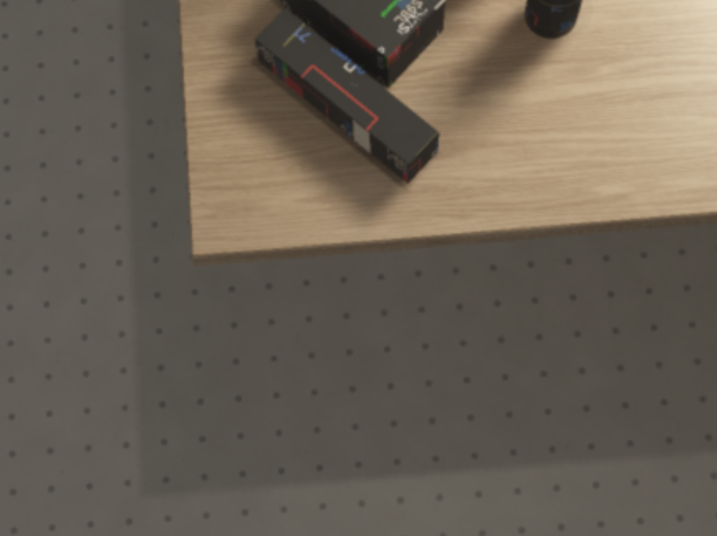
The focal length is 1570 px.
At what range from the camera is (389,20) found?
136.7cm

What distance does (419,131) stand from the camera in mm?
1355

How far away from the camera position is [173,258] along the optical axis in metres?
2.029

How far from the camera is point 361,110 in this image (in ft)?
4.467

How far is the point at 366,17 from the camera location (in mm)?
1368

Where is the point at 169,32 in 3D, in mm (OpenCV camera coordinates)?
(-256, -320, 2123)

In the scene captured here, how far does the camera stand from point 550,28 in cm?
141.1

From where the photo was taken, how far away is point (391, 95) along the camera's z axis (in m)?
1.365

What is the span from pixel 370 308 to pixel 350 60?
26.41 inches

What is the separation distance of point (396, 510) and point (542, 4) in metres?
0.776

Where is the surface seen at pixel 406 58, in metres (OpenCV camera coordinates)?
(0.043, -0.187, 1.401)

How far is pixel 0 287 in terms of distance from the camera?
2023 mm

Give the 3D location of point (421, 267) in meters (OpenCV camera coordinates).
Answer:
(0.081, -0.001, 2.019)

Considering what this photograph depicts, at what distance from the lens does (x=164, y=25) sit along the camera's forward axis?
2.126 metres
